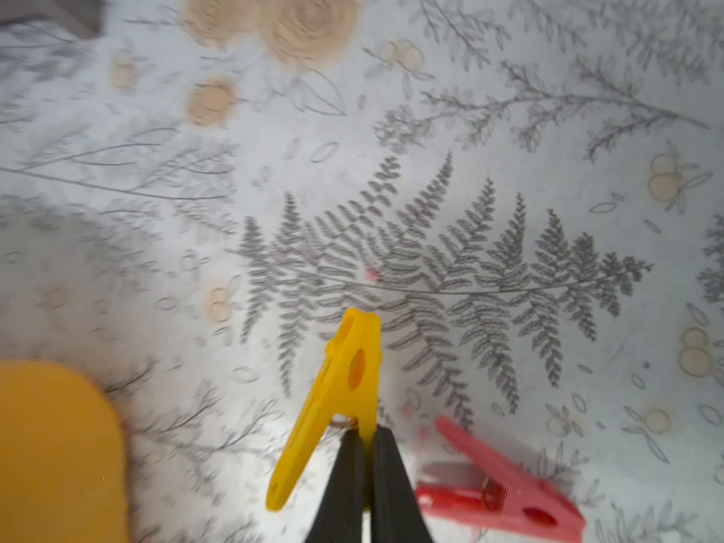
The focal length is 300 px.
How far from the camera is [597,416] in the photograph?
0.362 feet

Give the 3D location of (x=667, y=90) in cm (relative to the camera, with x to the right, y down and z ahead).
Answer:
(11.5, -6.3, 11.2)

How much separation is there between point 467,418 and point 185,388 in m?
0.12

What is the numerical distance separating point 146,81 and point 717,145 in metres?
0.23

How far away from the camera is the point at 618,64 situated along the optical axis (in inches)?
4.51

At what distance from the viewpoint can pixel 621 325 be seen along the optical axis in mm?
110

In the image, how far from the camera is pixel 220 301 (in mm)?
131

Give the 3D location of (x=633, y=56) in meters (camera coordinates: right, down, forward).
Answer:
(0.104, -0.076, 0.114)

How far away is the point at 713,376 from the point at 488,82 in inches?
5.10

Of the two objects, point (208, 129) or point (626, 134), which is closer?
point (626, 134)

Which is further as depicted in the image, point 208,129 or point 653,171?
point 208,129

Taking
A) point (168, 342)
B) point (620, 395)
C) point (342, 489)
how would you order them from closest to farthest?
point (342, 489) < point (620, 395) < point (168, 342)

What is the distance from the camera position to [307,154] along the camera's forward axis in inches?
5.06

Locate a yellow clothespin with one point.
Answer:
(336,404)

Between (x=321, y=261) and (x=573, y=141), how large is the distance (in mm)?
108

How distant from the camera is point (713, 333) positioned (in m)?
0.11

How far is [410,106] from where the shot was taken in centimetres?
12.4

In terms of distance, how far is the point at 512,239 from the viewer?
0.383 feet
